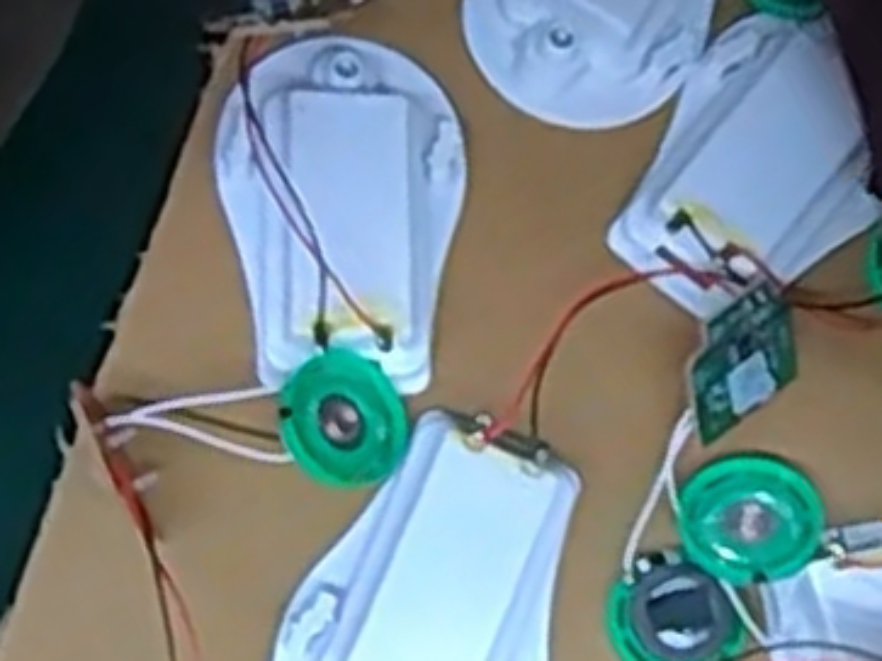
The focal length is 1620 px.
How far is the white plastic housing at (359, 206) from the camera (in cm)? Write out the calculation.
Edges: (396, 51), (398, 392)
True span ≈ 7.1 cm
Apparent span = √((398 - 396)² + (392 - 51)²) = 341 px
Depth = focal length × true span / apparent span = 1620 × 7.1 / 341 = 33.7 cm
